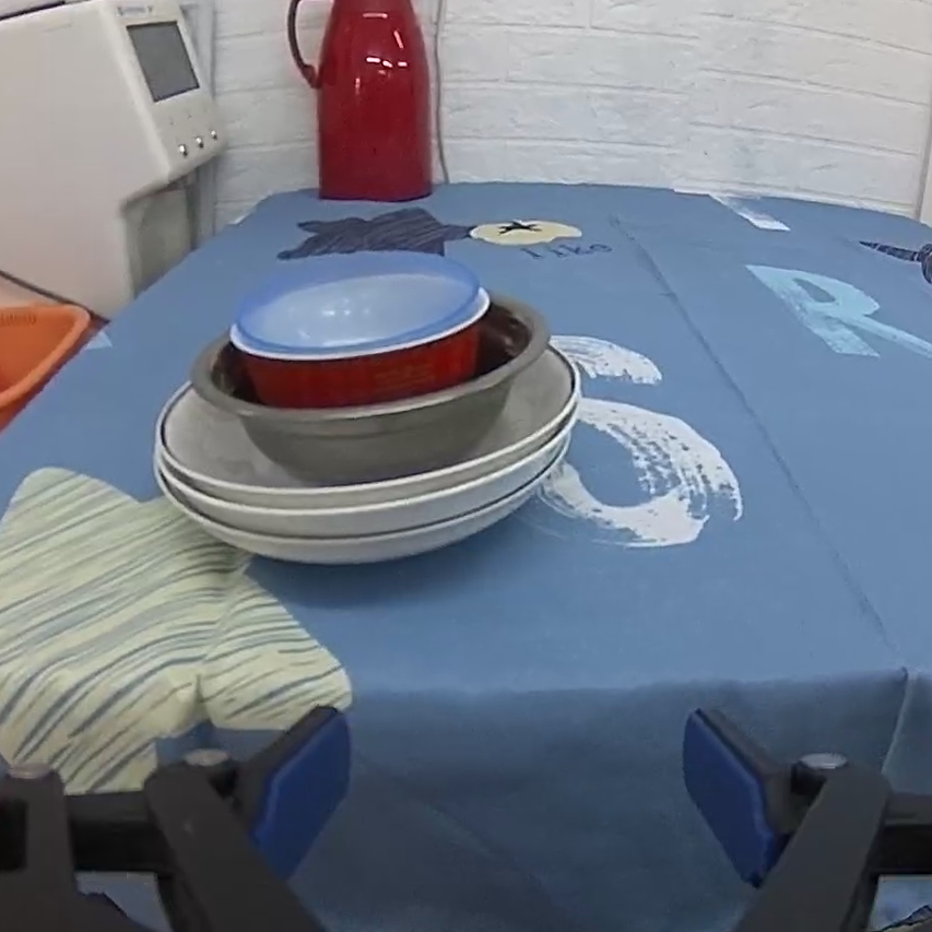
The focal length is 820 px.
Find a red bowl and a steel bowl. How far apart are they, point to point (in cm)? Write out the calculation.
Red bowl: at (441, 363), depth ≈ 30.3 cm
Steel bowl: at (423, 433), depth ≈ 28.9 cm
Gap in the image plane ≈ 2.9 cm
Depth gap = 30.3 − 28.9 = 1.4 cm
Straight-line distance = √(gap in the image plane² + depth gap²) = √(2.9² + 1.4²) = 3.2 cm
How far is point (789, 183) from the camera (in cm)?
100.8
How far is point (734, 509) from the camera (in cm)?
35.2
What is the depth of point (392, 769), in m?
0.262
